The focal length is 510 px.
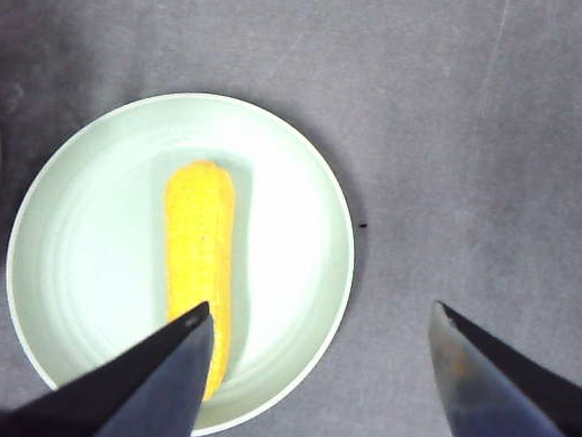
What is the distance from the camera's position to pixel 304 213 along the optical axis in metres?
0.328

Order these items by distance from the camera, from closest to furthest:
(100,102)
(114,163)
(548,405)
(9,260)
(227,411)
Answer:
(548,405) → (227,411) → (9,260) → (114,163) → (100,102)

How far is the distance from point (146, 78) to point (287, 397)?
23.3 centimetres

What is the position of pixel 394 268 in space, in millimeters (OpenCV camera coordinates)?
(66, 32, 325)

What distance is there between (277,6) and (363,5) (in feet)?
0.202

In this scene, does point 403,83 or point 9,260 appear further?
point 403,83

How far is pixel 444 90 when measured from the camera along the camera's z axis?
1.145 feet

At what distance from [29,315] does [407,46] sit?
29.8 centimetres

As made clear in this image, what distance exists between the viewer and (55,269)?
1.075 feet

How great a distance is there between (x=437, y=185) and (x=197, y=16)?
0.680 ft

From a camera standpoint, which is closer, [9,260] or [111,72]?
[9,260]

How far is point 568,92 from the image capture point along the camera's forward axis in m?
0.344

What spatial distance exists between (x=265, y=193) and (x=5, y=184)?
171mm

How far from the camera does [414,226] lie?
330 millimetres

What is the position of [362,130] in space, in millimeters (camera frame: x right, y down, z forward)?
(48, -60, 346)

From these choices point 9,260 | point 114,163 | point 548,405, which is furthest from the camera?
point 114,163

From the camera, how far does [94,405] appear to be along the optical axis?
0.074m

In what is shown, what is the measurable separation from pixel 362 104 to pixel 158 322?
0.639 ft

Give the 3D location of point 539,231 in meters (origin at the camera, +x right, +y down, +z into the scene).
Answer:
(0.160, 0.008, 0.324)

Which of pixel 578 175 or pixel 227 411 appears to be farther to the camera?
pixel 578 175

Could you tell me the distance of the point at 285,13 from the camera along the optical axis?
37.0cm

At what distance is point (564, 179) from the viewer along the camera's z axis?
1.084 feet

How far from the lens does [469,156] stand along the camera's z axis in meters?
0.338
